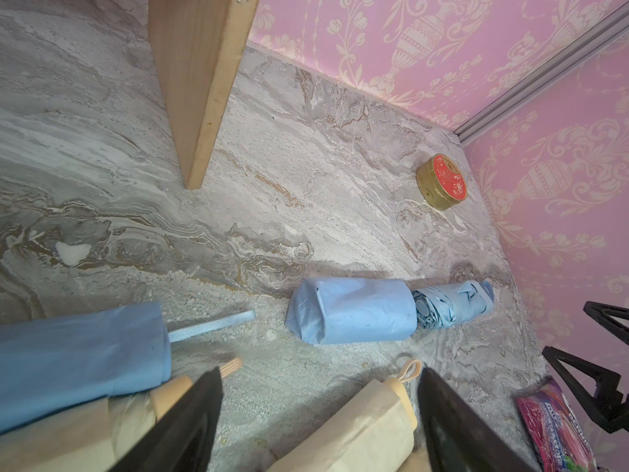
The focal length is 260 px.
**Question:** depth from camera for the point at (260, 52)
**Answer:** 41.4 cm

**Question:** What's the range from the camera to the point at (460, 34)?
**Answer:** 47.8 cm

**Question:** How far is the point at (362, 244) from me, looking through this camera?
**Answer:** 37.7 cm

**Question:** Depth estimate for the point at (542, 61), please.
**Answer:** 56.3 cm

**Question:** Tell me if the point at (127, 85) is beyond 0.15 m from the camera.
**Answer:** Yep

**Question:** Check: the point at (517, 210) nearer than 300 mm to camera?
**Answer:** Nope

